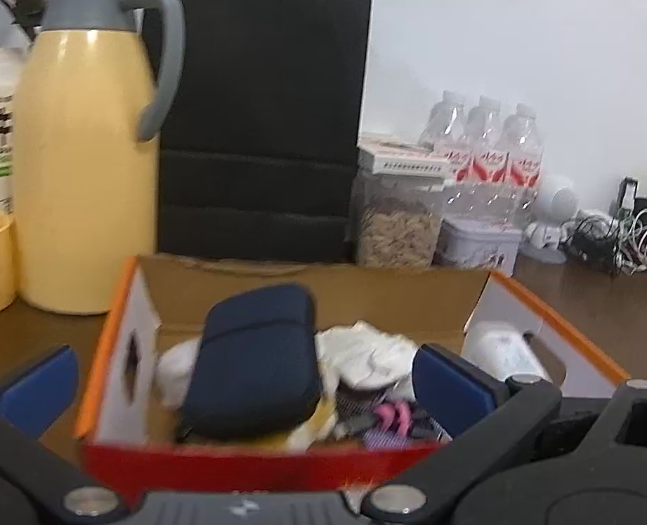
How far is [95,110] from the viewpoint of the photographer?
1.256 ft

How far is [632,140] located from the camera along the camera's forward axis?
823 mm

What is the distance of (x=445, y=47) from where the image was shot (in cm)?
69.1

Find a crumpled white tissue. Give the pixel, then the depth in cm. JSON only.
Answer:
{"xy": [366, 354], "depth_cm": 39.8}

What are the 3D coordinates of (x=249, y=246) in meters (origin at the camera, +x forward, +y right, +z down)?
(0.602, -0.085, -0.019)

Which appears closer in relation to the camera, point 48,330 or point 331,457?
point 331,457

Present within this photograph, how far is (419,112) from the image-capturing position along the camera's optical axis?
717mm

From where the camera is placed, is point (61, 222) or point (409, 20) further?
point (409, 20)

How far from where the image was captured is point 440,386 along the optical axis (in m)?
0.13

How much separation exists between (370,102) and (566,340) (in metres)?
0.44

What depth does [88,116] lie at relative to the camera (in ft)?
1.25

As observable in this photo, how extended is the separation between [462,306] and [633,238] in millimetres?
508

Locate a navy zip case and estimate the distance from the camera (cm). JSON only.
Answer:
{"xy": [257, 361], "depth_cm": 26.6}

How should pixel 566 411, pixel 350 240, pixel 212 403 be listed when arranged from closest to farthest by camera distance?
pixel 566 411 < pixel 212 403 < pixel 350 240

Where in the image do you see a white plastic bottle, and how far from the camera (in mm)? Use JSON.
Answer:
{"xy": [506, 347], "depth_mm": 344}

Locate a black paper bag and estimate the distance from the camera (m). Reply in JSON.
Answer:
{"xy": [264, 116], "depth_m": 0.561}

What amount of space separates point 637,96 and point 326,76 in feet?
2.06

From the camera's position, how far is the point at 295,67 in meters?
0.55

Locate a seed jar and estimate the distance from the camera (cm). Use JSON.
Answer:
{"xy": [397, 228], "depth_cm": 62.5}

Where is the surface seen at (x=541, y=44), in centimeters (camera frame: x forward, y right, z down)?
(72.1, 35.2, -32.8)

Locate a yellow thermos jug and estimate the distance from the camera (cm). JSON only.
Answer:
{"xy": [88, 172], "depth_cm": 39.6}

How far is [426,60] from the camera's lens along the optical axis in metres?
0.69

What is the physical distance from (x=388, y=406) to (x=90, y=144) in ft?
1.00
